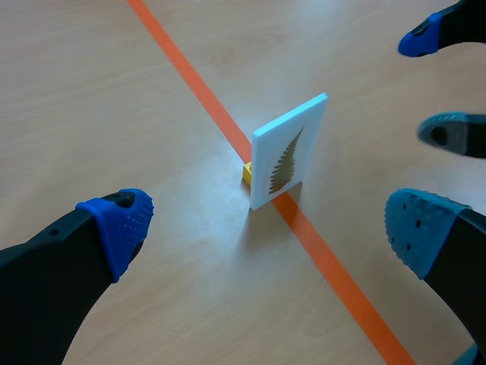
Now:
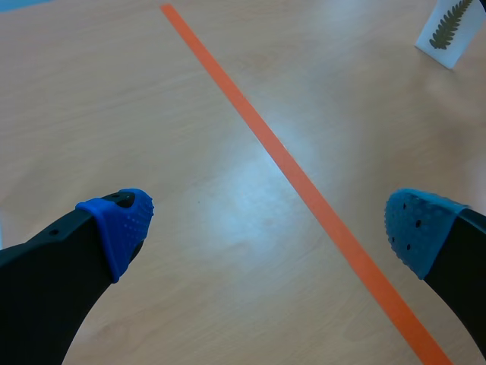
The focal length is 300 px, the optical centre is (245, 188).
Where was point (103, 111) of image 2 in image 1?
[60, 103]
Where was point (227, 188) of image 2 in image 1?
[190, 184]
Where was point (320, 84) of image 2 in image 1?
[288, 79]
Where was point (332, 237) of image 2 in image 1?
[296, 233]
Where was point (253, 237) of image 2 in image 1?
[215, 234]
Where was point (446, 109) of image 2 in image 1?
[409, 106]
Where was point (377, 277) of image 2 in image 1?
[340, 273]
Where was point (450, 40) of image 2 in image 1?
hidden
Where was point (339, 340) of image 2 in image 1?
[300, 336]
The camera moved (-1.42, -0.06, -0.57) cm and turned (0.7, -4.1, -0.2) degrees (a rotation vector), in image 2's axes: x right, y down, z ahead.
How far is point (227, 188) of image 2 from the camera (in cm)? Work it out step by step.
In image 1: (190, 184)
Lens distortion: small
With the camera's turn undone = (190, 184) rotated by (-0.7, 4.1, 0.2) degrees = (212, 188)
Disparity in x = 212 - 227 = -15 px
Pixels from centre = 212 - 245 = -33 px
Depth = (focal length × move right - pixels from centre × move ahead) / disparity = (300 × (-1.42) - (-33) × (-0.57)) / (-15) = (-426 - 18.81) / (-15) = -444.81 / (-15) = 29.7 cm
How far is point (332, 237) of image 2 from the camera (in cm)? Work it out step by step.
In image 1: (296, 233)
Lens distortion: small
With the camera's turn undone = (296, 233) rotated by (-0.7, 4.1, 0.2) degrees = (318, 238)
Disparity in x = 318 - 332 = -14 px
Pixels from centre = 318 - 245 = 73 px
Depth = (focal length × move right - pixels from centre × move ahead) / disparity = (300 × (-1.42) - 73 × (-0.57)) / (-14) = (-426 - (-41.61)) / (-14) = -384.39 / (-14) = 27.5 cm
